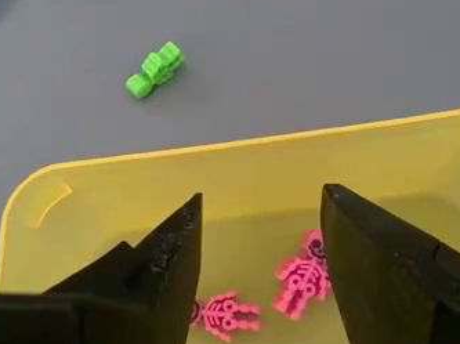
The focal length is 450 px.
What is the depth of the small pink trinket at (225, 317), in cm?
18.0
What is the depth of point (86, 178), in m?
0.165
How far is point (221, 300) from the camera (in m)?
0.181
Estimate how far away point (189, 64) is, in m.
0.251
